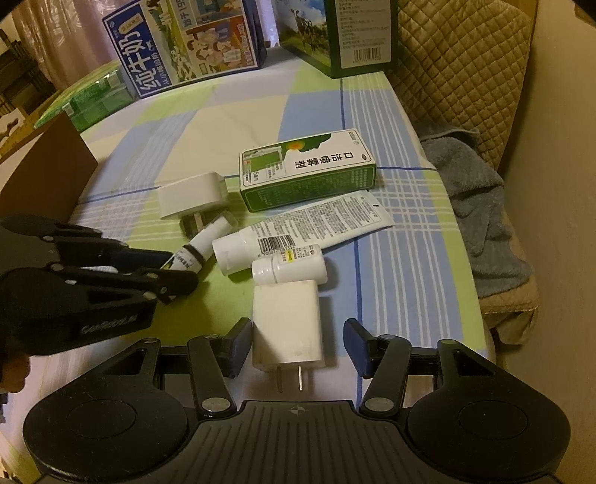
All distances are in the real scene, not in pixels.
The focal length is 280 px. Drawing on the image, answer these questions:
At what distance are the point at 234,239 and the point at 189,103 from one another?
13.78 inches

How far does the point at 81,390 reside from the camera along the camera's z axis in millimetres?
49

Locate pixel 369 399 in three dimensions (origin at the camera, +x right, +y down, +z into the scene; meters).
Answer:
(0.017, 0.035, 0.060)

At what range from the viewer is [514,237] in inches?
21.02

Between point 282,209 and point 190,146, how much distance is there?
178 mm

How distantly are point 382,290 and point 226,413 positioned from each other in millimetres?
154

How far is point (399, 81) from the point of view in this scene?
1.597 feet

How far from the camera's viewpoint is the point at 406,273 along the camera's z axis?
0.633 feet

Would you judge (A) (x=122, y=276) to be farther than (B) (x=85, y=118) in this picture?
No

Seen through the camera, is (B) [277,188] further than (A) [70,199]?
No

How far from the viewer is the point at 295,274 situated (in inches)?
7.06

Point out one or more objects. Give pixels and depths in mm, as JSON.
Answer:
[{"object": "quilted tan seat", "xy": [462, 56], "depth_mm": 411}, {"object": "yellow label", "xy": [290, 255], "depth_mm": 183}, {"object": "grey towel", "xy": [480, 208], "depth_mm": 504}, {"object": "blue milk carton box", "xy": [186, 48], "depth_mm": 378}]

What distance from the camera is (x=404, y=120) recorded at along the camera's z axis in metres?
0.292

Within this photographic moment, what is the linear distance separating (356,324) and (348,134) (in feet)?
0.608

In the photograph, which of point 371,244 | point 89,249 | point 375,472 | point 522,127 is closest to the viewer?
point 375,472

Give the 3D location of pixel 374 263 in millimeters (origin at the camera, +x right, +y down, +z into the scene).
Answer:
(56, 5, 201)

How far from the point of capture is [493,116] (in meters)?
0.504

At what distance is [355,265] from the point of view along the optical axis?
0.665 ft
